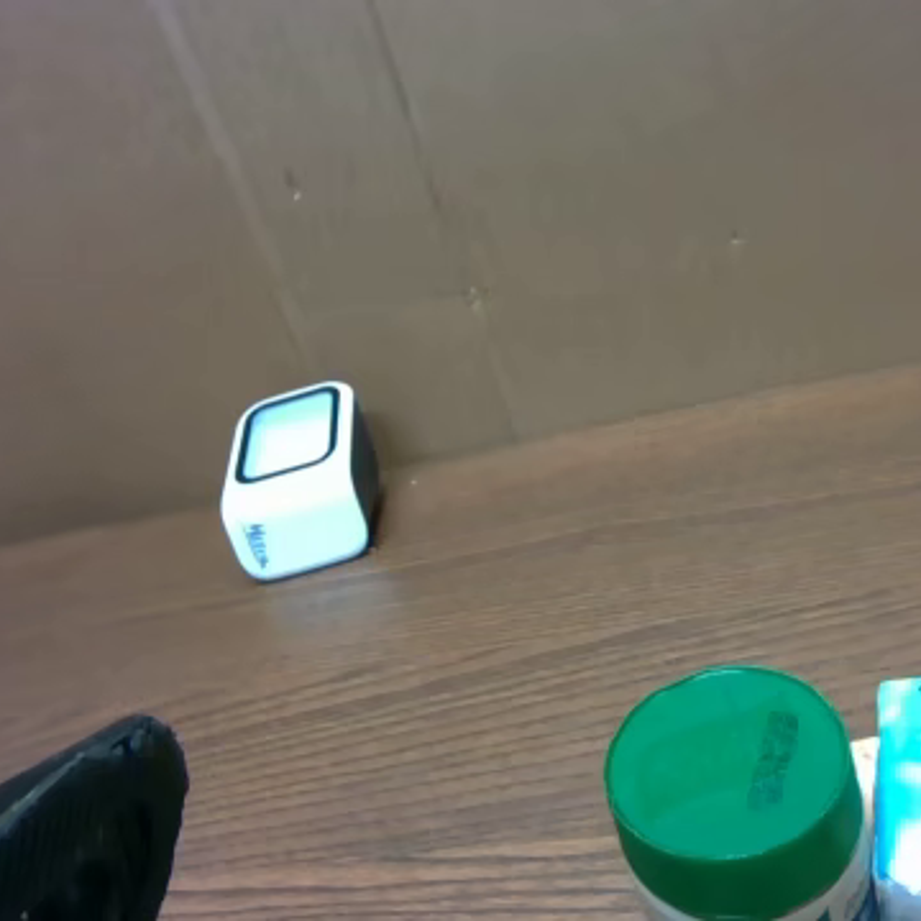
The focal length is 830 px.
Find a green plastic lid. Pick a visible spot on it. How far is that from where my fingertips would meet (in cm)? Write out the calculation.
Where the fingertips would meet: pixel (584, 761), depth ≈ 9.5 cm
Green plastic lid: pixel (732, 791), depth ≈ 20.8 cm
Ahead = object depth − fingertip depth = 20.8 − 9.5 = 11.3 cm
Right of the fingertips ≈ 3.7 cm
Down from the fingertips ≈ 4.9 cm
Straight-line distance = √(ahead² + right² + down²) = √(11.3² + 3.7² + 4.9²) = 12.9 cm
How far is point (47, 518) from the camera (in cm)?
76.5
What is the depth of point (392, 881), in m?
0.32
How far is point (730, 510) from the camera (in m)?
0.49
